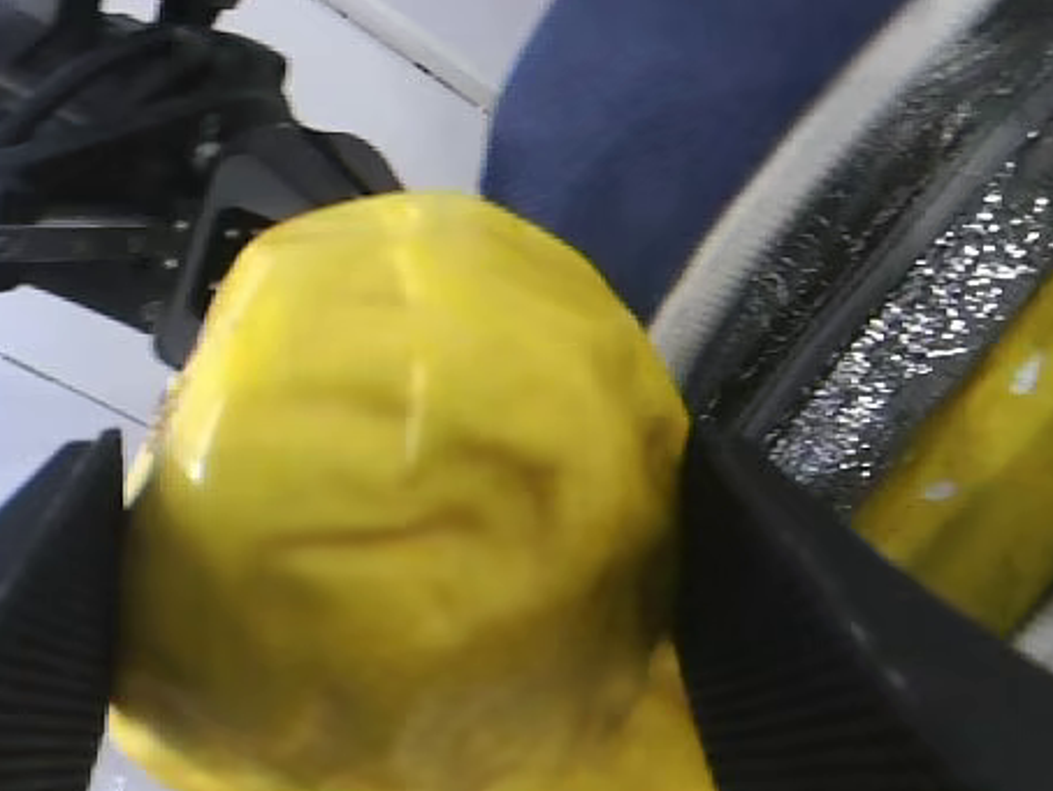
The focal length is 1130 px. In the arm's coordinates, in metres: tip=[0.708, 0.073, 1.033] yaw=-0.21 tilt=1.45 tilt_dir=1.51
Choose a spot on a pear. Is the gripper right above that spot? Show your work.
Pear: pixel (407, 678)
Where the gripper would land: (400, 502)
Offset right in the image ≈ 0.002 m
Offset up in the image ≈ -0.023 m
Image right, in the arm's axes = (cos(yaw), sin(yaw)) = (cos(-0.21), sin(-0.21)) = (0.978, -0.208)
Image up, in the arm's axes = (-sin(yaw), cos(yaw)) = (0.208, 0.978)
Move = offset right · image right + offset up · image up = 0.002 · (0.978, -0.208) + (-0.023) · (0.208, 0.978) = (-0.003, -0.023) m
Goal = tip + move = (0.708, 0.073) + (-0.003, -0.023) = (0.705, 0.050) m
Length of the move = √((-0.003)² + (-0.023)²) = 0.023 m
Lined up (within 0.02 m)? 0.023 ≥ 0.02, so no
